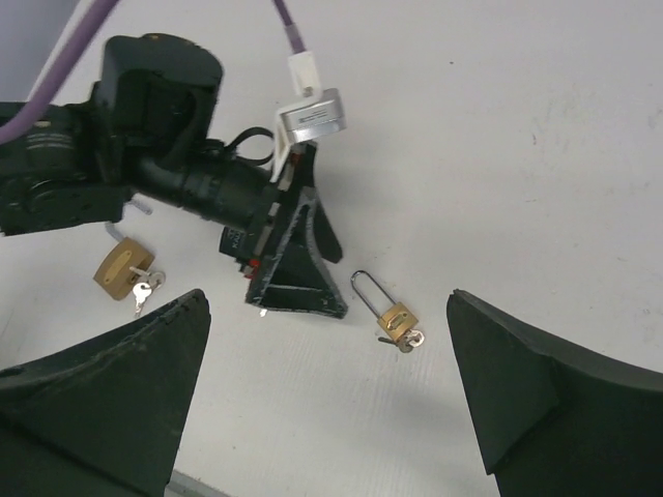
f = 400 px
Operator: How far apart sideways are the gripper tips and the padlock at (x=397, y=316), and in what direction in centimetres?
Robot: My estimate is 6.1 centimetres to the right.
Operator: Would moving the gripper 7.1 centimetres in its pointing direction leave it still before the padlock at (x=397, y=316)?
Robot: Yes
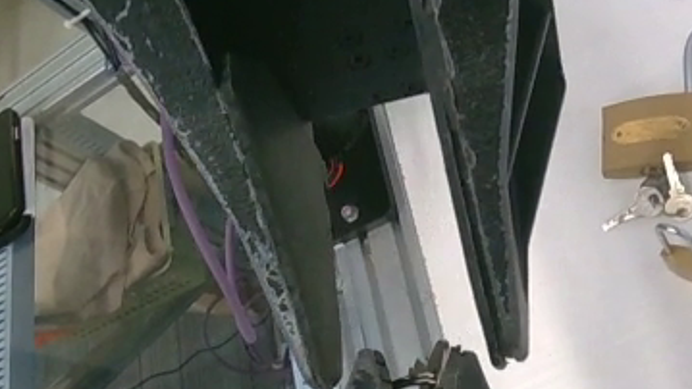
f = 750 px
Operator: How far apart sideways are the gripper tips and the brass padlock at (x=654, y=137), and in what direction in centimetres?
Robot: My estimate is 14.3 centimetres to the right.
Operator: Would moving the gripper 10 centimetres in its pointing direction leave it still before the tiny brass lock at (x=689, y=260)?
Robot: Yes
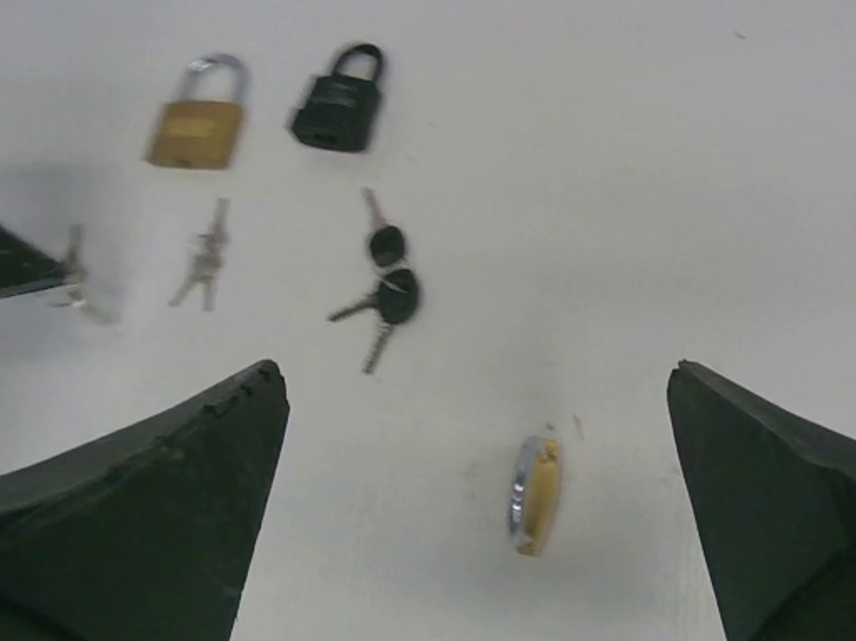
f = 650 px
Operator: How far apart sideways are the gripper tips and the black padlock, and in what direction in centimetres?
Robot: My estimate is 9.9 centimetres to the left.
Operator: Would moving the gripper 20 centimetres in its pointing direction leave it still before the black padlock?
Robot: Yes
